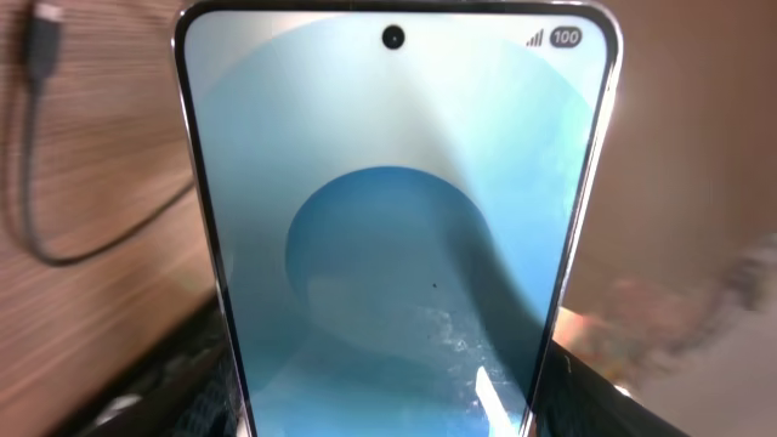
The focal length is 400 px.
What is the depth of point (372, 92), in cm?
6.5
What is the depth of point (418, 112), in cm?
6.6
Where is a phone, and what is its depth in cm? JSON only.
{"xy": [397, 120], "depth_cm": 6.6}
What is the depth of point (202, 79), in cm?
6.5
